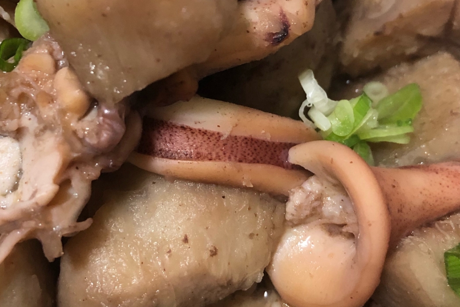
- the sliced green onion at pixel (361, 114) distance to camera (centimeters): 16.8
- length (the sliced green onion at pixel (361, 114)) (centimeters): 2.2
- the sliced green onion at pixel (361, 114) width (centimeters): 1.4
